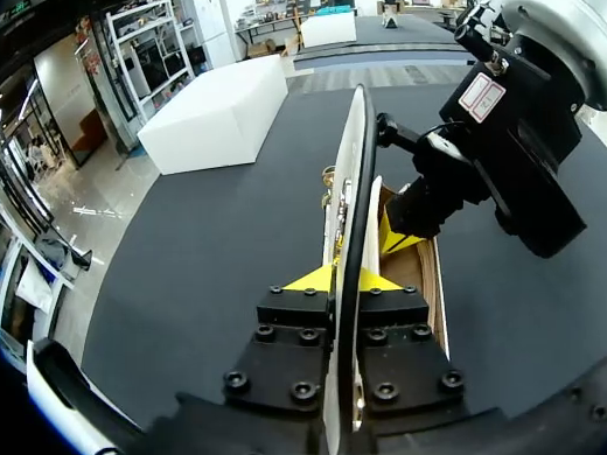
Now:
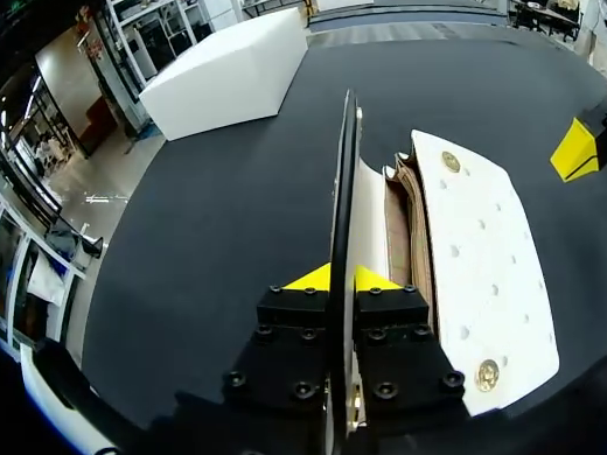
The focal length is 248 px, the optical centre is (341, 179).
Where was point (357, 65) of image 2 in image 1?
[329, 115]
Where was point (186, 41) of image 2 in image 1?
[179, 62]
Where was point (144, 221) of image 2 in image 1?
[143, 245]
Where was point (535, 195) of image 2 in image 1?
[464, 239]
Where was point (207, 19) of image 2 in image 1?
[201, 41]
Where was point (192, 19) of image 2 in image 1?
[186, 40]
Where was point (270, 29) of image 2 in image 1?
[254, 80]
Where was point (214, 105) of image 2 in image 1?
[203, 149]
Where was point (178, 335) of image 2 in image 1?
[172, 337]
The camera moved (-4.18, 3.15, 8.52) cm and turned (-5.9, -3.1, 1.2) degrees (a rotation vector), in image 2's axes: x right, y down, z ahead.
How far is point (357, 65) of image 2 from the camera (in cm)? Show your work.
Match in image 1: (329, 115)
Lens distortion: too large to triangulate
Depth by eye ≈ 54.7 cm
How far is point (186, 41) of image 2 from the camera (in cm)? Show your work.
Match in image 1: (179, 62)
Lens distortion: too large to triangulate
Depth by eye ≈ 271.6 cm
